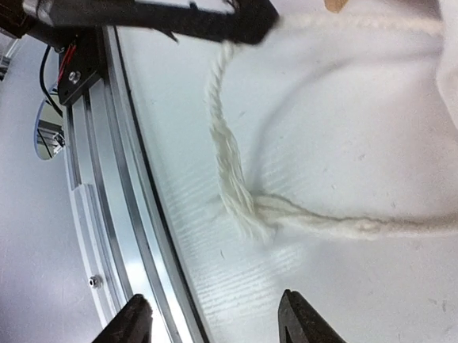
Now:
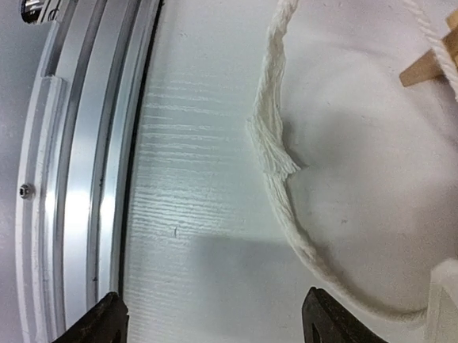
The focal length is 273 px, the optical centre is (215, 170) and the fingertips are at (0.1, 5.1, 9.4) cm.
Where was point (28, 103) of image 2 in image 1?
[72, 215]
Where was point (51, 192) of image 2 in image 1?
[113, 271]
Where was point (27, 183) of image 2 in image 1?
[93, 275]
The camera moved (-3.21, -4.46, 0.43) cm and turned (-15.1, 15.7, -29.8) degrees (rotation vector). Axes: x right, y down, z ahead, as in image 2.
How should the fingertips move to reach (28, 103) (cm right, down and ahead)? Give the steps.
Match in image 1: (72, 215)
Lens distortion: too large to triangulate
Depth: about 17.4 cm
Right of the camera: about -14.5 cm
Down from the camera: about -5.2 cm
From the fingertips = (right, down, depth) - fingertips = (-14.5, -5.2, 17.4) - (0.1, 5.1, 9.4) = (-14.6, -10.3, 8.0) cm
Is that point where the fingertips would close? no
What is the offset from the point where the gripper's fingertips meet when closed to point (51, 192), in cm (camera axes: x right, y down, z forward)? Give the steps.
Match in image 1: (113, 271)
Lens distortion: significant, but it mostly cancels in the depth
Without the rotation = (113, 271) rotated by (15.1, -15.7, 29.8) degrees = (-1, 116)
Shift in y = 116 - 192 = -76 px
Pixels from centre = 116 - 170 = -54 px
Depth = (focal length * move down - pixels from centre * move ahead) / shift = (273 * (-4.46) - (-54) * 0.43) / (-76) = (-1217.58 - (-23.22)) / (-76) = -1194.36 / (-76) = 15.7 cm
Right of the camera: about -10.7 cm
Down from the camera: about 1.4 cm
From the fingertips = (right, down, depth) - fingertips = (-10.7, 1.4, 15.7) - (0.1, 5.1, 9.4) = (-10.8, -3.7, 6.3) cm
Is that point where the fingertips would close? no
